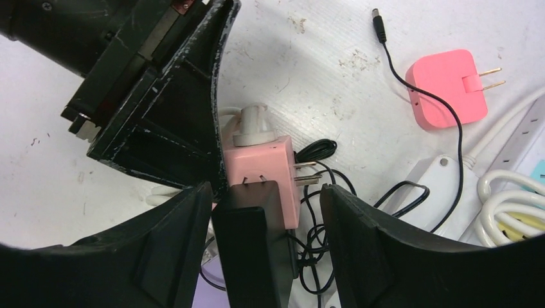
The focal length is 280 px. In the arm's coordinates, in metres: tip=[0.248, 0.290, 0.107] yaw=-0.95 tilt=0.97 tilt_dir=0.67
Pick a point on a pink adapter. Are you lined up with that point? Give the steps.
Pink adapter: at (443, 74)
Where the gripper would land if lowered vertically: (267, 186)
Gap right in the picture ≈ 0.146 m
Gap up in the picture ≈ 0.096 m
Picture right, in the arm's axes = (cos(yaw), sin(yaw)) = (cos(-0.95), sin(-0.95)) = (0.582, -0.813)
Picture up, in the arm's axes = (-sin(yaw), cos(yaw)) = (0.813, 0.582)
Move = gap right × picture right + gap up × picture up = 0.146 × (0.582, -0.813) + 0.096 × (0.813, 0.582) = (0.163, -0.063) m
New position = tip + move = (0.248, 0.290) + (0.163, -0.063) = (0.411, 0.227) m
Distance to move = √(0.163² + (-0.063)²) = 0.175 m
Lined up (within 0.02 m)? 0.175 ≥ 0.02, so no
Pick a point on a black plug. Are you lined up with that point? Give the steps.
Black plug: at (377, 18)
Where the gripper would land if lowered vertically: (267, 186)
Gap right in the picture ≈ 0.094 m
Gap up in the picture ≈ 0.153 m
Picture right, in the arm's axes = (cos(yaw), sin(yaw)) = (cos(-0.95), sin(-0.95)) = (0.582, -0.813)
Picture up, in the arm's axes = (-sin(yaw), cos(yaw)) = (0.813, 0.582)
Move = gap right × picture right + gap up × picture up = 0.094 × (0.582, -0.813) + 0.153 × (0.813, 0.582) = (0.179, 0.013) m
New position = tip + move = (0.248, 0.290) + (0.179, 0.013) = (0.427, 0.303) m
Distance to move = √(0.179² + 0.013²) = 0.179 m
Lined up (within 0.02 m)? 0.179 ≥ 0.02, so no
